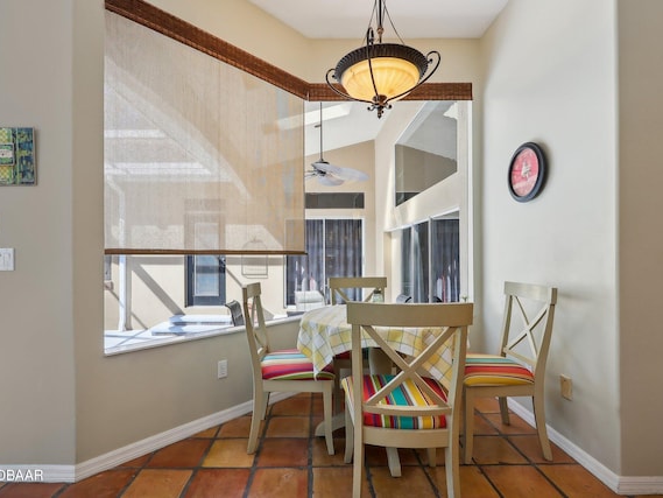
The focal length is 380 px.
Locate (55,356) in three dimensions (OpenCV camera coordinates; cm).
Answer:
(-143, 55, 192)

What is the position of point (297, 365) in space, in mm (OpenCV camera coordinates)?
(-201, 685, 2224)

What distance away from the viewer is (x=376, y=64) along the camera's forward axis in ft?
6.26

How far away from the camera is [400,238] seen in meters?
5.33

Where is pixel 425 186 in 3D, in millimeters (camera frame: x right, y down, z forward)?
(1077, -722, 4375)

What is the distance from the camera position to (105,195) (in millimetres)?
2099

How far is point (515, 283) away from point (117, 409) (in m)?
2.54

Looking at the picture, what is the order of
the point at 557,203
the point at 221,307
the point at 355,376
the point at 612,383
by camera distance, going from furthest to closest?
the point at 221,307 > the point at 557,203 > the point at 612,383 > the point at 355,376

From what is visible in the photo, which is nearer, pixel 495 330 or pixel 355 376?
pixel 355 376

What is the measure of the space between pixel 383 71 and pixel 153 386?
221 cm

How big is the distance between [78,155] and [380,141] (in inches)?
147

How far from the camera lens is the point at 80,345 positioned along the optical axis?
76.6 inches

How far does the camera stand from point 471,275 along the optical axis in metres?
3.34

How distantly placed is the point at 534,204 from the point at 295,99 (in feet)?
6.61

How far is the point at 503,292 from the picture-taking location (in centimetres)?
288

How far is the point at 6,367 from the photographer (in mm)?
1906

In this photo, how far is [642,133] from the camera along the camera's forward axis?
188cm

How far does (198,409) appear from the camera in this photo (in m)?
2.49

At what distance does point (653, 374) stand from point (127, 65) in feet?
10.6

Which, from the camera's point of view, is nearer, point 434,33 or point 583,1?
point 583,1

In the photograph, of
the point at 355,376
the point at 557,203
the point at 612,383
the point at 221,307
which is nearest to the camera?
the point at 355,376

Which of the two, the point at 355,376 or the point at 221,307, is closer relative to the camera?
the point at 355,376

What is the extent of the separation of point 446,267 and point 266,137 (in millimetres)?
2172
